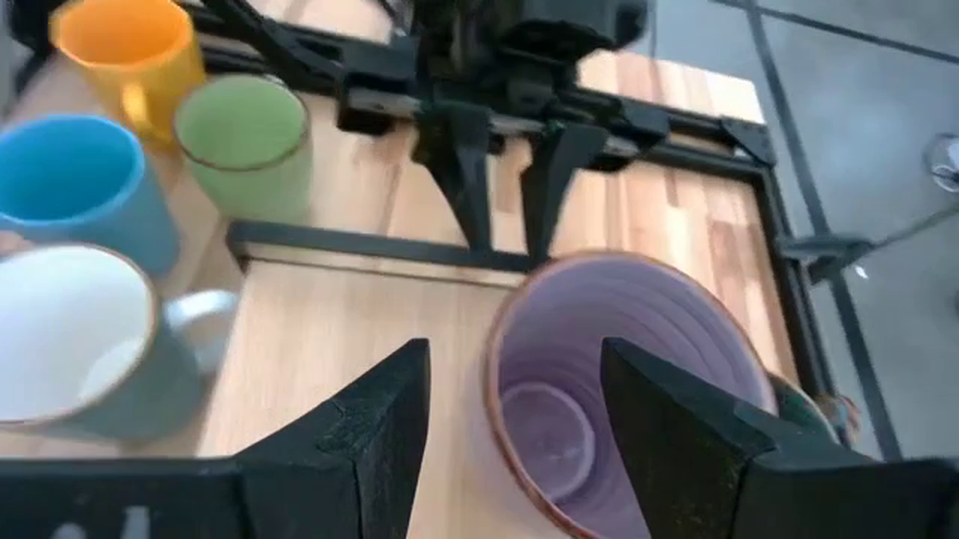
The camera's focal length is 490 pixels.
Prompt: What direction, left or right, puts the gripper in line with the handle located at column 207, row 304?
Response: Left for the handle located at column 207, row 304.

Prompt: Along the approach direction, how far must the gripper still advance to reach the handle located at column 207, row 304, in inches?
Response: 6.0 inches in the pointing direction.

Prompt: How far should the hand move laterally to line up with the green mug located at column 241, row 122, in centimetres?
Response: From here, 18.3 centimetres to the left.

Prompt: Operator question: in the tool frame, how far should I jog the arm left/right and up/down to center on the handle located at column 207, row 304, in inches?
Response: Move 6.3 inches to the left and 2.2 inches down.

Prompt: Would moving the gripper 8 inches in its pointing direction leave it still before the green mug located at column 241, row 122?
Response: Yes.

